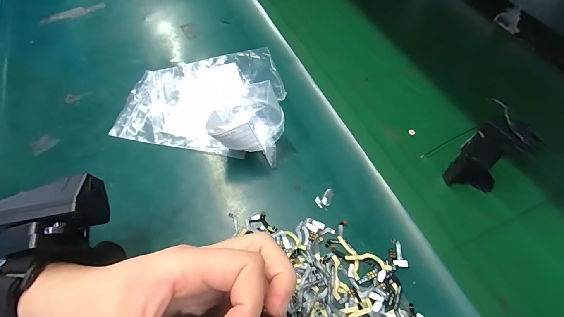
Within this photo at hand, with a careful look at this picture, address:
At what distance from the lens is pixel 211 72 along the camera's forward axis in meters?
0.38

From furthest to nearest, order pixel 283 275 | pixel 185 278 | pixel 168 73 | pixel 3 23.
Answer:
pixel 3 23, pixel 168 73, pixel 283 275, pixel 185 278

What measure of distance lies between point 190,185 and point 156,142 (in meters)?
0.07

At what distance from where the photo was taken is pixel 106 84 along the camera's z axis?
382 millimetres

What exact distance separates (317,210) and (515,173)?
20.8 centimetres

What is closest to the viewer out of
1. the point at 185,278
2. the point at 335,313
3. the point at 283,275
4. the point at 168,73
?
the point at 185,278

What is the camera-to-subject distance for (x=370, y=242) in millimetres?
262

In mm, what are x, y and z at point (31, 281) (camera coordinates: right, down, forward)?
(-138, 68, 168)

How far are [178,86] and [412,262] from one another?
30.5cm

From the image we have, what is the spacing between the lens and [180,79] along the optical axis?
0.36m

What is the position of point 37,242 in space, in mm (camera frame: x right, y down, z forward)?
(-136, 47, 170)

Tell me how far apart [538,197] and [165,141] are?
0.38 meters

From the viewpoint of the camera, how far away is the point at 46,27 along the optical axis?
442 mm

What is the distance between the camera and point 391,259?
0.25m

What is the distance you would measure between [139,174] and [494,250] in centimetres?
33.9

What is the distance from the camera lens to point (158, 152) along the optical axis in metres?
0.32

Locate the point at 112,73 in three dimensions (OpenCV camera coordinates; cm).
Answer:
(-21.9, -11.0, 39.4)

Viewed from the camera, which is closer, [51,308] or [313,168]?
[51,308]

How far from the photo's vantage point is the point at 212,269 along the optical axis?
150 mm

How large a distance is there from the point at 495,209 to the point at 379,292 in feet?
0.47

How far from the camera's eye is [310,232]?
0.27m

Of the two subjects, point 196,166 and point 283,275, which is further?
point 196,166

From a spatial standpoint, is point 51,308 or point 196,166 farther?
point 196,166
